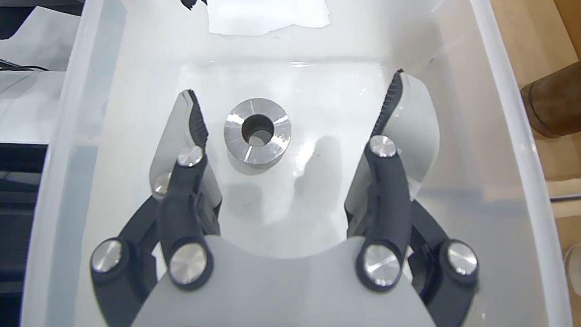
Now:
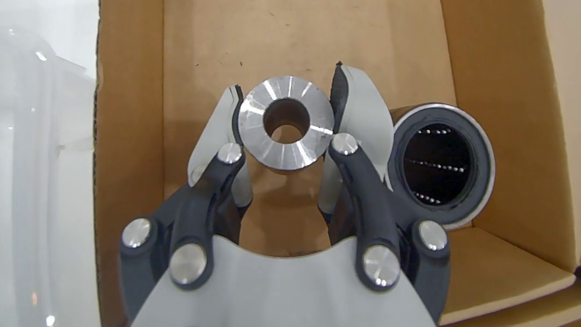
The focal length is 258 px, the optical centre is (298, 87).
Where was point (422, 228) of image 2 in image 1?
on the gripper
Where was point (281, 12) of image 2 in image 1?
hidden
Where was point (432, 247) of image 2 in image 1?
on the gripper
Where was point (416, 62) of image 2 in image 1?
[555, 50]
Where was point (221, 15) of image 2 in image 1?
hidden
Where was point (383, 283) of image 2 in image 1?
on the gripper
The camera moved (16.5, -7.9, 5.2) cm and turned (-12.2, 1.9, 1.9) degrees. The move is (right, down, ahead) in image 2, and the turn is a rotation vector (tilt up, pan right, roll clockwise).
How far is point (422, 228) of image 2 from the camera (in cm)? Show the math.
Same point in image 1: it moves with the camera, so can't triangulate
Estimated depth ~ 6.9 cm
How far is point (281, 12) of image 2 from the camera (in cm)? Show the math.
Same point in image 1: hidden, so can't triangulate
Estimated depth ~ 17.9 cm
